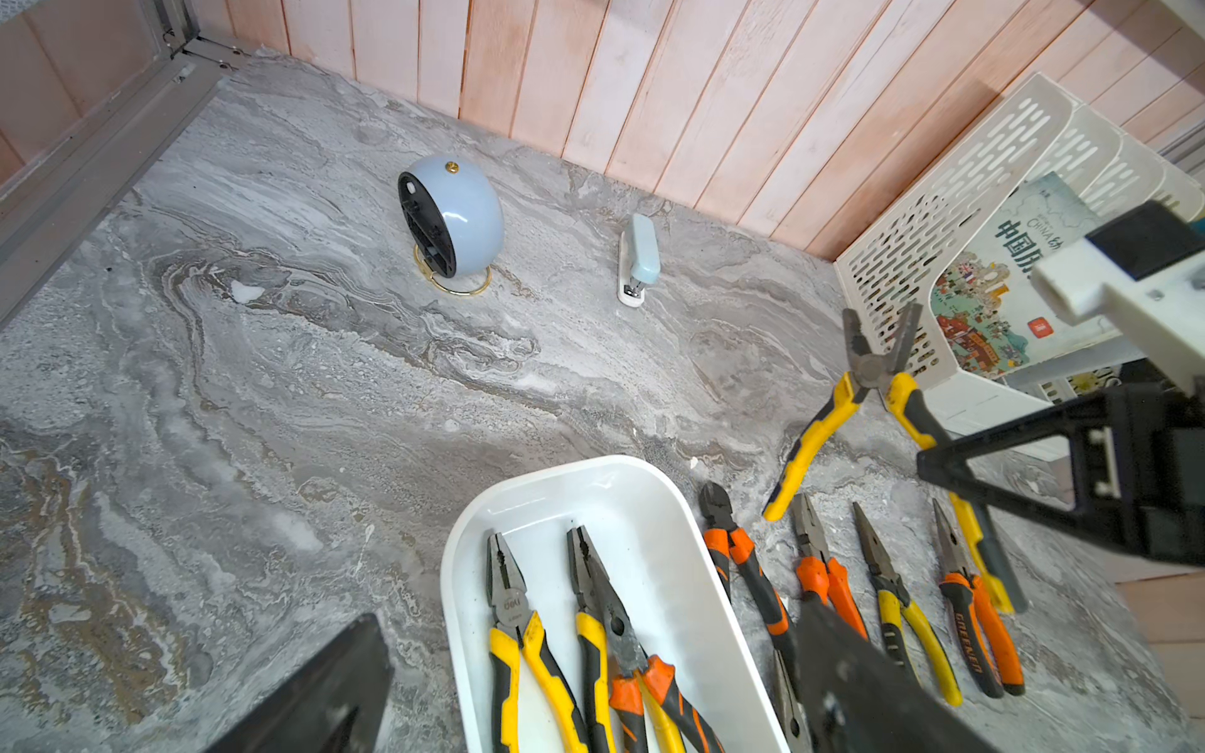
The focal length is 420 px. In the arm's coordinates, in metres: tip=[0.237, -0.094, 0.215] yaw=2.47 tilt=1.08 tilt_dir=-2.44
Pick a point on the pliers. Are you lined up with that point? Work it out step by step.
Pliers: pixel (516, 634)
Spot straight below the gripper: (476, 659)
Error right in the picture ≈ 0.020 m
Error up in the picture ≈ 0.012 m
Picture right, in the arm's axes = (cos(yaw), sin(yaw)) = (cos(2.47), sin(2.47)) = (-0.783, 0.622)
Picture up, in the arm's axes = (-sin(yaw), cos(yaw)) = (-0.622, -0.783)
Move = error right · picture right + error up · picture up = 0.020 · (-0.783, 0.622) + 0.012 · (-0.622, -0.783) = (-0.023, 0.003) m
Goal = tip + move = (0.237, -0.094) + (-0.023, 0.003) = (0.214, -0.091) m
Length of the move = √((-0.023)² + 0.003²) = 0.023 m
Lined up (within 0.02 m)? 0.023 ≥ 0.02, so no
